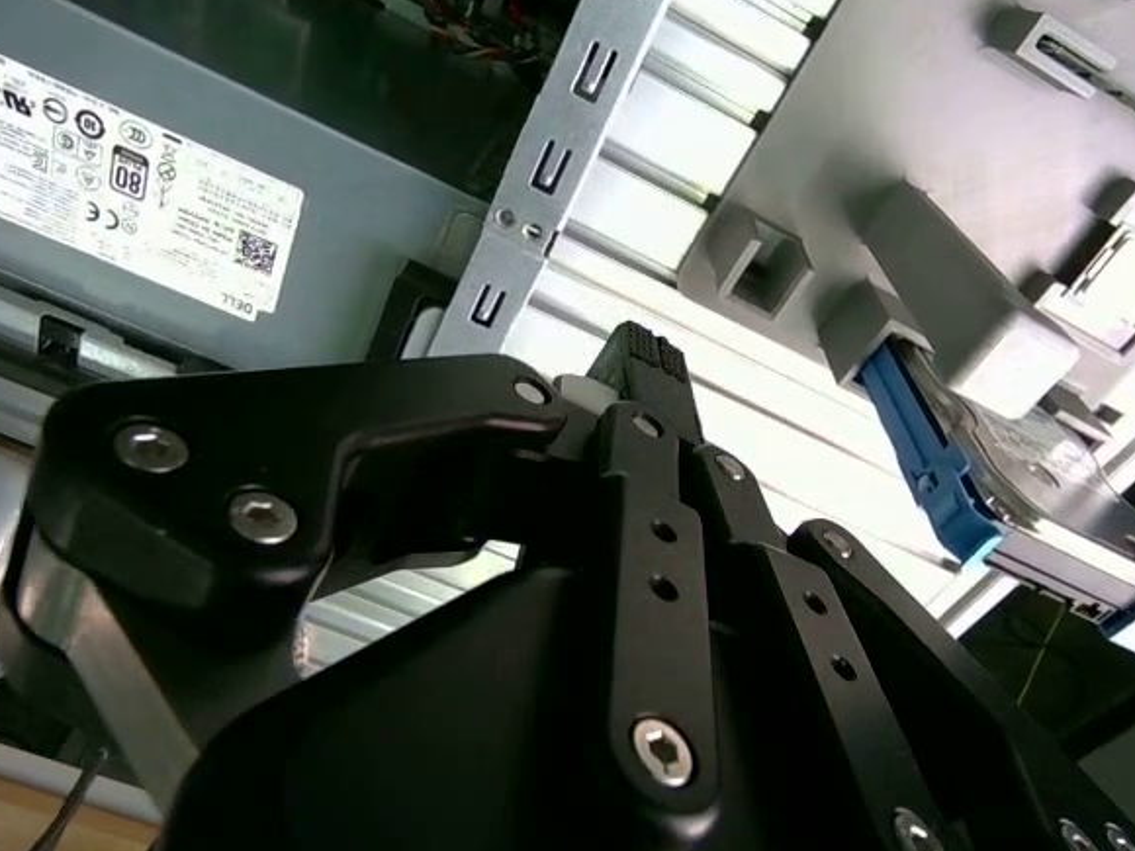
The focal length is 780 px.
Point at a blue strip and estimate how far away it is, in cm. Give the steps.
Position in the image: (936, 464)
Edges: (900, 468), (949, 444)
Span in the image = sqrt((949 - 900)^2 + (468 - 444)^2) = 55 px
Physical span: about 2.0 cm
Distance from the camera = focal length * physical span / span in the image = 780 * 2.0 / 55 = 28.4 cm
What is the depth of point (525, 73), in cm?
30.1
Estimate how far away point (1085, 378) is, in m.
0.37
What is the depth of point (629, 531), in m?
0.09
